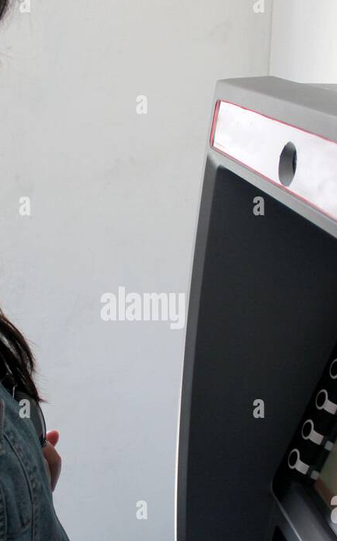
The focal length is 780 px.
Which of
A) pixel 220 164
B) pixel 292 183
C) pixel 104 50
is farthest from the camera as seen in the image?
pixel 104 50

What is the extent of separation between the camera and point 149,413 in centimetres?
234

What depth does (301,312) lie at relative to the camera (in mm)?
1209

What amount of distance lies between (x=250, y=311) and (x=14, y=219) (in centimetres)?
107

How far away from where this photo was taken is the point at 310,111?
0.82 meters

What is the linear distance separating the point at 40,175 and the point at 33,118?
147mm

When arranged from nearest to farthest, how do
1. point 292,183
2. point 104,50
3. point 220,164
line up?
point 292,183 < point 220,164 < point 104,50

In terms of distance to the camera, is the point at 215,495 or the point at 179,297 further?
the point at 179,297

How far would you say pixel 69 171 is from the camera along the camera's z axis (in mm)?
2113

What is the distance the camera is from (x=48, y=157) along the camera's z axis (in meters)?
2.09

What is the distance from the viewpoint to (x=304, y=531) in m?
1.17

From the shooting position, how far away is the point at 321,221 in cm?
79

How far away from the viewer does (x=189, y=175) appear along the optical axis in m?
2.19

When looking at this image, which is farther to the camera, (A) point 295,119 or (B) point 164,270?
(B) point 164,270

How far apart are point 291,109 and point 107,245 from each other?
136cm

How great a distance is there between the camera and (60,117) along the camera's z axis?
207 cm

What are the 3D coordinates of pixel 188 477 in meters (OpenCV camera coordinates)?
(0.03, 0.34, 1.27)

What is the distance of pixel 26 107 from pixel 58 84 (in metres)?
0.10

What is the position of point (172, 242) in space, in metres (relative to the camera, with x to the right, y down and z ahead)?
(0.01, -0.08, 2.23)

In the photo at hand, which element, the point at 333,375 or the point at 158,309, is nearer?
the point at 333,375

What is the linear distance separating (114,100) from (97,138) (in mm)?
104

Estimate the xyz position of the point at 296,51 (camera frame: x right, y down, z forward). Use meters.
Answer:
(0.30, -0.50, 1.88)

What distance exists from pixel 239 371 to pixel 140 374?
1097 millimetres
